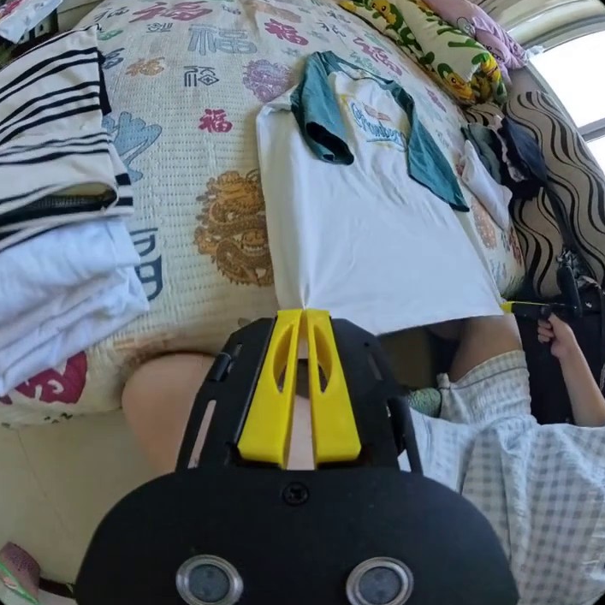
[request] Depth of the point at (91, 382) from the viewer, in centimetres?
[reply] 23.0cm
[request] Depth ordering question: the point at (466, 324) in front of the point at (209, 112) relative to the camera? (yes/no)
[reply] no
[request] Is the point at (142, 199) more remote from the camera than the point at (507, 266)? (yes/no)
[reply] no
